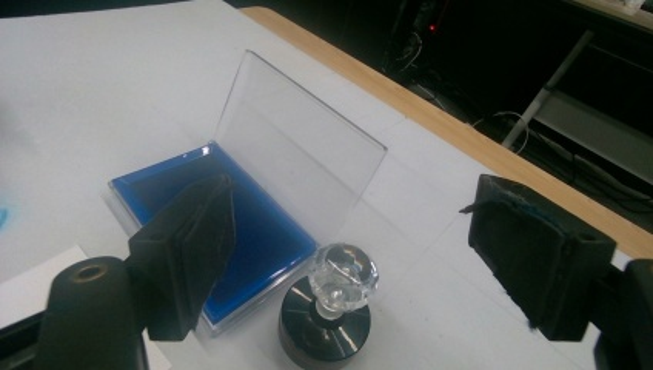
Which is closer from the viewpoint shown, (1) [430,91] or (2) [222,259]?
(2) [222,259]

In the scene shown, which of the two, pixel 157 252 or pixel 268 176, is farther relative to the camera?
pixel 268 176

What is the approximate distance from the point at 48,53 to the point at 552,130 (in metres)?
1.749

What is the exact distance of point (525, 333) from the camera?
0.233 m

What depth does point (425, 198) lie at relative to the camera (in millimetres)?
313

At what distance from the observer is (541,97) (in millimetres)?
1412

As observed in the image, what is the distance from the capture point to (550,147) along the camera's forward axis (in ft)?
5.062

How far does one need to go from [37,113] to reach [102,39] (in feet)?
0.507

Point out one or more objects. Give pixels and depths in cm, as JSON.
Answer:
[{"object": "round black stamp", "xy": [328, 319], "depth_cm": 18.1}]

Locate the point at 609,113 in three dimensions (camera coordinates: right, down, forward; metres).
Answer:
(1.123, -0.283, 1.317)

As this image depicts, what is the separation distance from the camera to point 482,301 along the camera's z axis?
24.5cm

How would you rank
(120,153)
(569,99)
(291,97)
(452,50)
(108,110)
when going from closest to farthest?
(291,97) → (120,153) → (108,110) → (569,99) → (452,50)

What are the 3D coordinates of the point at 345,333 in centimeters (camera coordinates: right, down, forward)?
(1.1, 8.2, 18.4)

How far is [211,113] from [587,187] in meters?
1.736

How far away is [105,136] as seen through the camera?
0.945ft

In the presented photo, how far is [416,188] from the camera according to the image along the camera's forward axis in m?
0.320

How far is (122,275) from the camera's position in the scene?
60mm

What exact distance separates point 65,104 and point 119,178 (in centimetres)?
13.3
